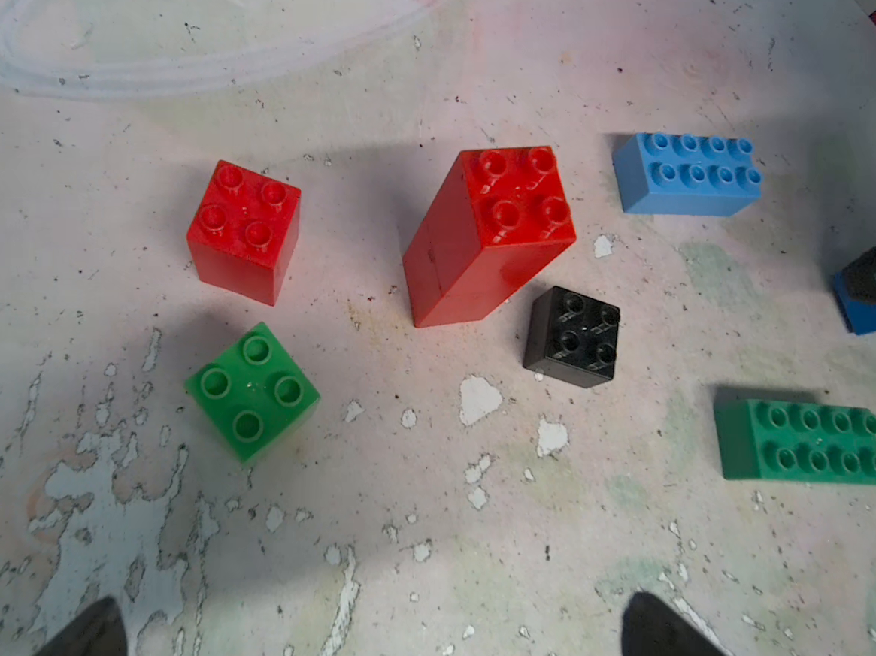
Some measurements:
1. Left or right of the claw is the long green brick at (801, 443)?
Right.
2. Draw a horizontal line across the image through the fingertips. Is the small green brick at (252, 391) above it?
Yes.
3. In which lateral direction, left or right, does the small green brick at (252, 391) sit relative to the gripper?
Left.
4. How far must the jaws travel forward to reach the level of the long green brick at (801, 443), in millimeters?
~108 mm.
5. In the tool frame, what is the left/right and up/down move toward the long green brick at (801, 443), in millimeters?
Right by 184 mm, down by 56 mm.
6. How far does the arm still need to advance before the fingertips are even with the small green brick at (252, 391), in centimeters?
~7.4 cm.
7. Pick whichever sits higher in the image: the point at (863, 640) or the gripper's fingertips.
The gripper's fingertips.
